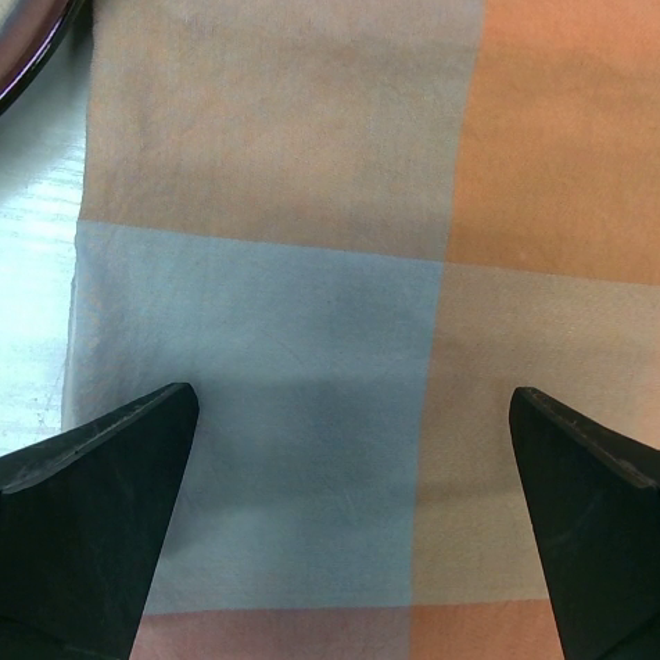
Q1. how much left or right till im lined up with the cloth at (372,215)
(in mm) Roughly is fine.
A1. right by 6 millimeters

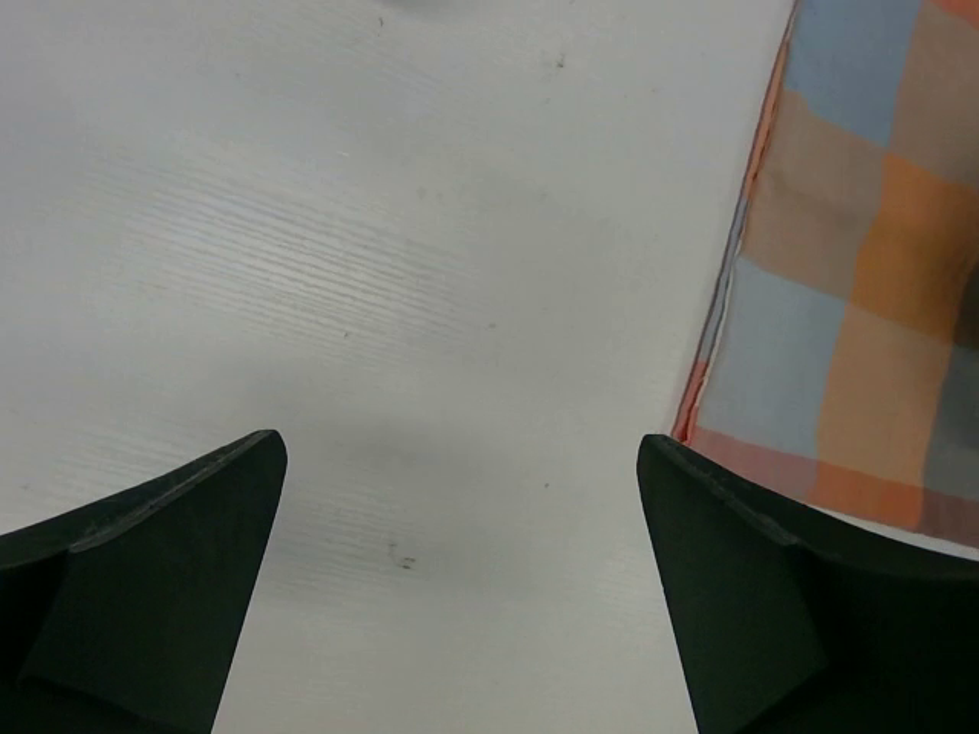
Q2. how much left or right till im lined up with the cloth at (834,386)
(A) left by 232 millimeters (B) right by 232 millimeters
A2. (B)

